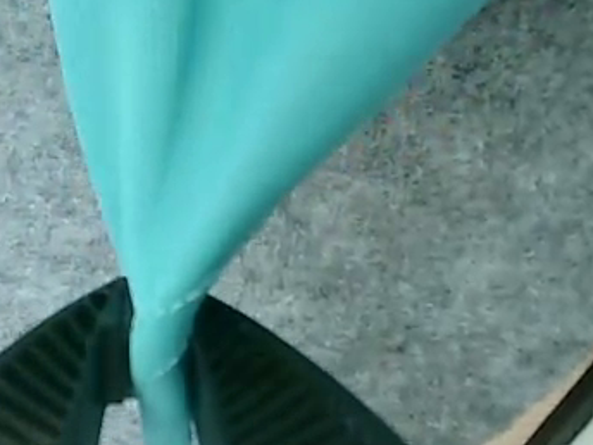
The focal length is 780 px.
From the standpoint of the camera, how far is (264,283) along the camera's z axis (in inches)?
7.57

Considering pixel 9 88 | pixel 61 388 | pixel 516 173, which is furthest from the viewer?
pixel 516 173

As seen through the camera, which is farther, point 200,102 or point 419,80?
point 419,80

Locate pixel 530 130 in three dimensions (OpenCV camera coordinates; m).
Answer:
(0.052, -0.021, 0.181)

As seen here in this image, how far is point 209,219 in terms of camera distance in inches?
4.84

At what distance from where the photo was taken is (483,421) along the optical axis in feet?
0.705

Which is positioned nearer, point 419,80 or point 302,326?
point 419,80

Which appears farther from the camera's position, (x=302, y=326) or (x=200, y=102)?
(x=302, y=326)

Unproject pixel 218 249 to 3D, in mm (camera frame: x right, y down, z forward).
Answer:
(-12, 4, 124)

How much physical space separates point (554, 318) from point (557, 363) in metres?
0.012

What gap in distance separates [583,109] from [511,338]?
59 mm

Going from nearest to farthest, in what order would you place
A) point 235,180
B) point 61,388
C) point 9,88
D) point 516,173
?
point 61,388
point 235,180
point 9,88
point 516,173

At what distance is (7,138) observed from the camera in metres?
0.167

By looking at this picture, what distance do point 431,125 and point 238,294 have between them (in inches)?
2.41

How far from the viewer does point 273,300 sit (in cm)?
19.5

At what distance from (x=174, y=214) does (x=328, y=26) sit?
39 millimetres

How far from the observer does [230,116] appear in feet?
0.407

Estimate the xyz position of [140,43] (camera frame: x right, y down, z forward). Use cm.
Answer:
(-2.6, -2.9, 12.5)

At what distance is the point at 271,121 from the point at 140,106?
0.86 inches

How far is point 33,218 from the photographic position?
0.580 feet

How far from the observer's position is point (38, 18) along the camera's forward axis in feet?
0.511

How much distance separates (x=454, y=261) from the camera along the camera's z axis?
0.636 feet
